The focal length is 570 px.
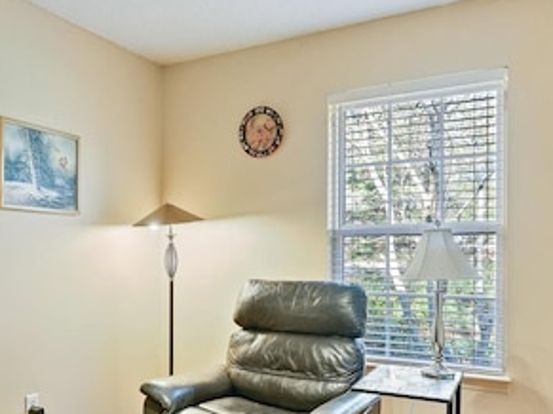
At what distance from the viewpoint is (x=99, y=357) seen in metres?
3.30

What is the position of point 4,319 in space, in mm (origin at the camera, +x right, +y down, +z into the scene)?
(-1379, 574, 2662)

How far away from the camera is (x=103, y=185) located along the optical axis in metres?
3.40

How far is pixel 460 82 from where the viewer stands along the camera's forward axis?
3206mm

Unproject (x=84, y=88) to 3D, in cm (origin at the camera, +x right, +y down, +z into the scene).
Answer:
(-115, -70, 329)

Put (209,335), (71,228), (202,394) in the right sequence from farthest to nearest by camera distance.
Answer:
(209,335), (71,228), (202,394)

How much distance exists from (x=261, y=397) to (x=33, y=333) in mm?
1249

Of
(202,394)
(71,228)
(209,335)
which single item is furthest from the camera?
(209,335)

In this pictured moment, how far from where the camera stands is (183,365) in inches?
148

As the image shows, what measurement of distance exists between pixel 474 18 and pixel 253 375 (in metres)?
2.16

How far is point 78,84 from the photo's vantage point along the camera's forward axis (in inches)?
128

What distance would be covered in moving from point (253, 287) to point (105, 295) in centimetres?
99

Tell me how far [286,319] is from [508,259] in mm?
1150

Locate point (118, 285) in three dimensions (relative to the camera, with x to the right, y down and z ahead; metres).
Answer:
(-1.02, 0.51, 3.50)

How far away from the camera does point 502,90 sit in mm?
3143

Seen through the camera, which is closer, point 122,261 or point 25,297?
point 25,297

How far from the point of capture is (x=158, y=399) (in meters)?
2.39

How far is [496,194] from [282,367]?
1.41 meters

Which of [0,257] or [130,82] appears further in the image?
[130,82]

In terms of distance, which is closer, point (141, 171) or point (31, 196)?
point (31, 196)

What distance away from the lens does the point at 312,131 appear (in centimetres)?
352

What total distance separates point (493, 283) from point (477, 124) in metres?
0.83

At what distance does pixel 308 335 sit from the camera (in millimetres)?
2852
